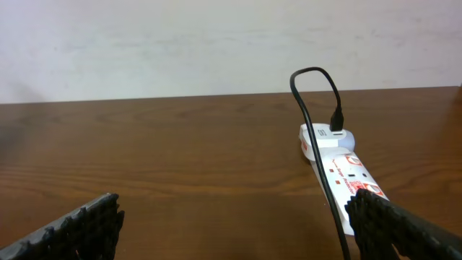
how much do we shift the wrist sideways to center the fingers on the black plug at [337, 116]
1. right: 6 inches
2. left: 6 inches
1.
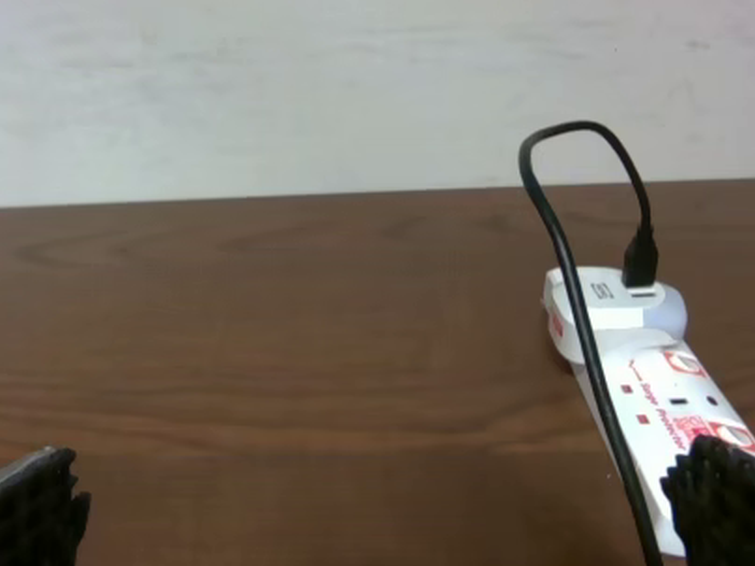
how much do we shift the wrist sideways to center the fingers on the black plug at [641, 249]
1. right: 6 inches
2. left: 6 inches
1.
